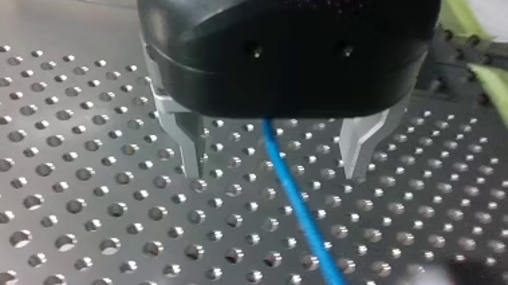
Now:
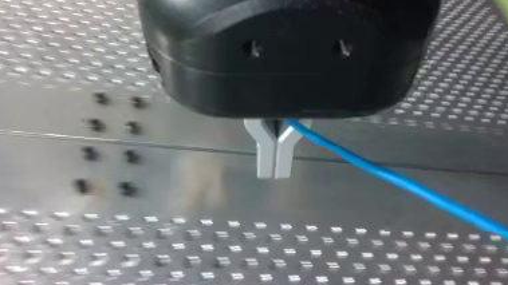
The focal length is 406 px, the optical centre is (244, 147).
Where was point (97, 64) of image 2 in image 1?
out of view
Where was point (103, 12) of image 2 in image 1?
out of view
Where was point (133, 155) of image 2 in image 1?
out of view
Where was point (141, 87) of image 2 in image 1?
out of view
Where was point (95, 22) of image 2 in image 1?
out of view
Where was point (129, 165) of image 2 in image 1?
out of view
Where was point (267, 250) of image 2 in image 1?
out of view
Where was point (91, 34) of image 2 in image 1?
out of view
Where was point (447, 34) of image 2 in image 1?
out of view
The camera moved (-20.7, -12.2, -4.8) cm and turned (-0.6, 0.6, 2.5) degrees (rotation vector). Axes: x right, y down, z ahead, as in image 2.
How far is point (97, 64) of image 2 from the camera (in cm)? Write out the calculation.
Same point in image 1: out of view, so can't triangulate
Depth by eye ≈ 37.8 cm
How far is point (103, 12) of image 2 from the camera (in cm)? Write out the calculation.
Same point in image 1: out of view, so can't triangulate
Depth by eye ≈ 42.7 cm
